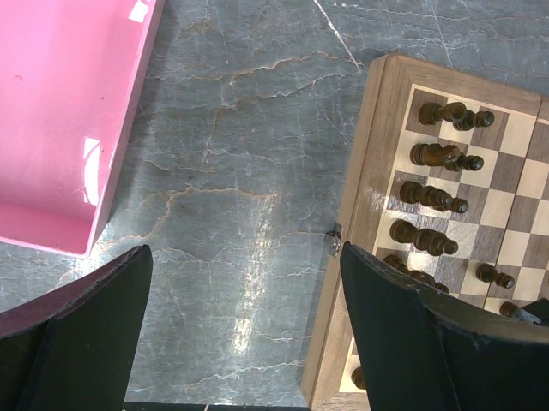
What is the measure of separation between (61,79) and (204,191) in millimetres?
119

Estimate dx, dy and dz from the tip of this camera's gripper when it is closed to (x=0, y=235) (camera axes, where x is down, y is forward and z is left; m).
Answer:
(-0.004, 0.027, 0.126)

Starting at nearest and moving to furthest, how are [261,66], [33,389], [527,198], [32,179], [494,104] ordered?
1. [33,389]
2. [32,179]
3. [261,66]
4. [494,104]
5. [527,198]

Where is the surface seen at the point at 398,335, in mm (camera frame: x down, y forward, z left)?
(33, 95, -31)

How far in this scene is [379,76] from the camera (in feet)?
0.91

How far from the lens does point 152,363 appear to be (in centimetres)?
28.4

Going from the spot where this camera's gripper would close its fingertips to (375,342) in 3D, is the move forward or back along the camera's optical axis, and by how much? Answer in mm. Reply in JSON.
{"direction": "back", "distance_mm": 38}

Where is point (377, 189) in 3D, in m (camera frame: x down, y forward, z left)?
(-0.012, 0.285, -0.077)

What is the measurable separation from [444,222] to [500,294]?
0.10 m

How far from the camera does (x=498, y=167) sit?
31.3 centimetres

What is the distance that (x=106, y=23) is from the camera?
231 millimetres

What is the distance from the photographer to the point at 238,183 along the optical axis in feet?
0.91

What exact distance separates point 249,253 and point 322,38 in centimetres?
17.2

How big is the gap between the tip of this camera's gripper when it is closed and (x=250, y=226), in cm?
13.9

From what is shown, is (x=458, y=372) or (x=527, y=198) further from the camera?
(x=527, y=198)

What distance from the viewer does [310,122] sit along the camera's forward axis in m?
0.29

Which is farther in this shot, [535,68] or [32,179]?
[535,68]

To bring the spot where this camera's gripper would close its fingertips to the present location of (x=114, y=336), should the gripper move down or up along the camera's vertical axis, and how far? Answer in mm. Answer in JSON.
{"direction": "down", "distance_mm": 19}

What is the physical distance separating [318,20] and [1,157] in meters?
0.24

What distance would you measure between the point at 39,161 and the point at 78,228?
5.2 cm

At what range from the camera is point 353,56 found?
0.29 meters

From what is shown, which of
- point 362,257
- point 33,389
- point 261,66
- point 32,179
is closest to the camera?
point 33,389

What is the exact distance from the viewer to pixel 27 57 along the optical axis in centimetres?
22.1

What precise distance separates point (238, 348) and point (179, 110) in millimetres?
195

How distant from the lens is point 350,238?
0.942 feet

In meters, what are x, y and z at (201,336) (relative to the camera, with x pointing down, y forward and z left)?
(0.105, 0.292, 0.059)

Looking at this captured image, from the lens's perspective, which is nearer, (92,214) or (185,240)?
(92,214)
